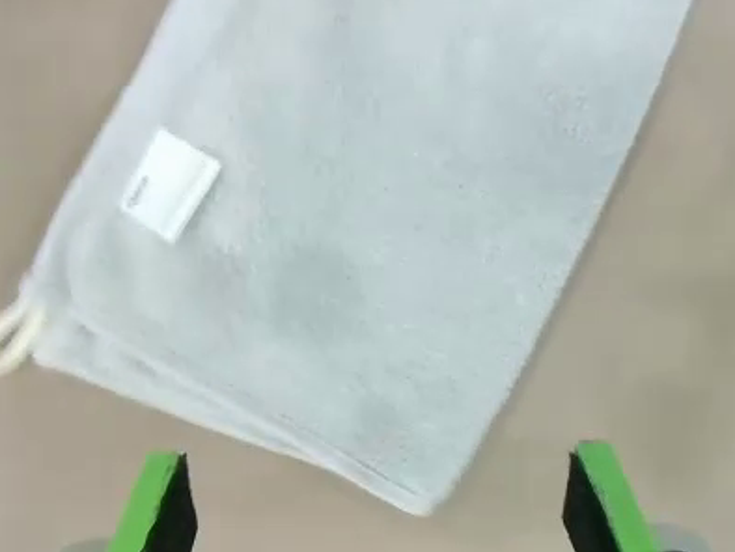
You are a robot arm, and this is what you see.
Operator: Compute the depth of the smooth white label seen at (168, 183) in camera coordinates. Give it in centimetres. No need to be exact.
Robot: 22 centimetres
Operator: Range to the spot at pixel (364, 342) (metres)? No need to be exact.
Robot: 0.24 metres
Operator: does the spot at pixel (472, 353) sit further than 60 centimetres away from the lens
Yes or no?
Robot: no
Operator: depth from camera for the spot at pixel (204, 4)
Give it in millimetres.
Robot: 218 millimetres
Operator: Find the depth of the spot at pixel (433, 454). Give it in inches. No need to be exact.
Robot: 10 inches
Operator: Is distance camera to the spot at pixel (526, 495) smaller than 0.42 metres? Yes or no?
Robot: yes
